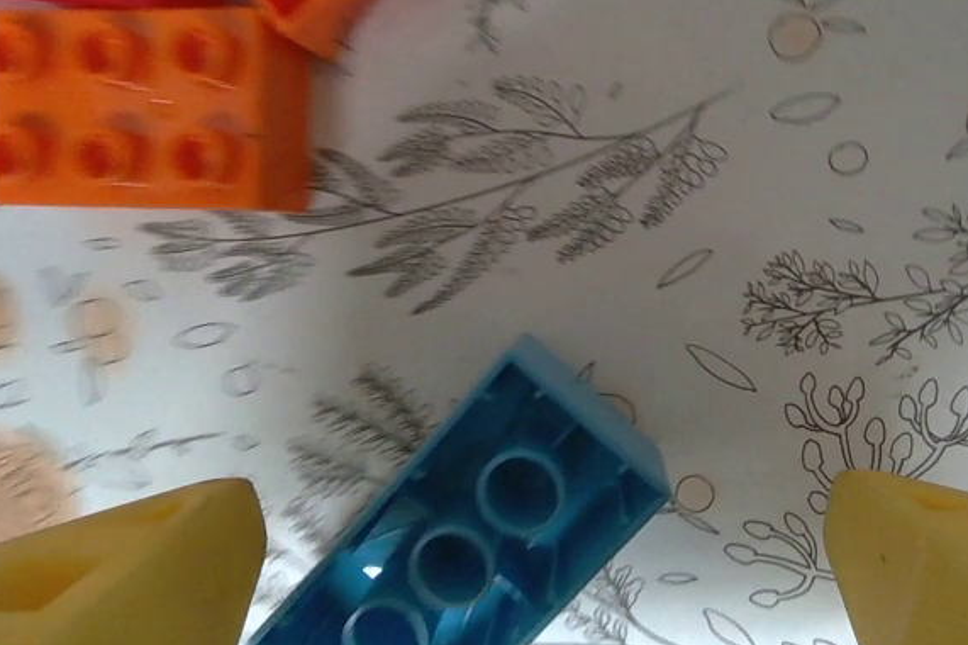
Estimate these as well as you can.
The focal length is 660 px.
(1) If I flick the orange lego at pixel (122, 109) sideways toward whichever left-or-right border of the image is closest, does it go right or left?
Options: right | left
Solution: left
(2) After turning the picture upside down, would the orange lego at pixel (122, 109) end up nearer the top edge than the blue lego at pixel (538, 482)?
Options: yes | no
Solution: no
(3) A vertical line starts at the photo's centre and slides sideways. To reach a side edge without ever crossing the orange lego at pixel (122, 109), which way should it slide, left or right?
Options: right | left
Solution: right
